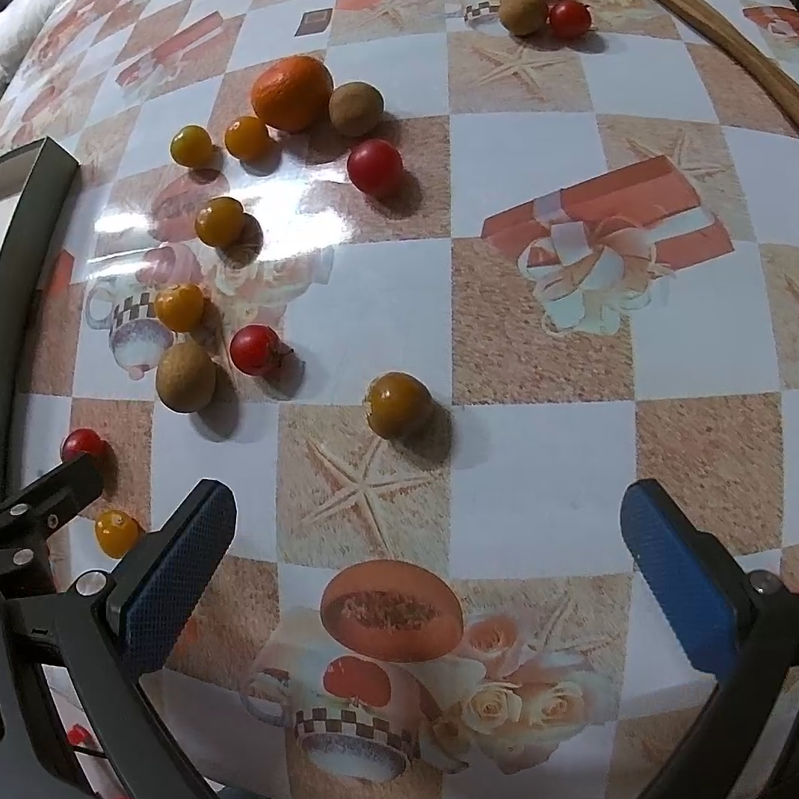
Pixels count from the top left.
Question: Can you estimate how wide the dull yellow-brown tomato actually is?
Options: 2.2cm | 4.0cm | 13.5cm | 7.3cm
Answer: 2.2cm

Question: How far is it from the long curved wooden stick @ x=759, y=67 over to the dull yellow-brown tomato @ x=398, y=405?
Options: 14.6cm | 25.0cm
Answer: 25.0cm

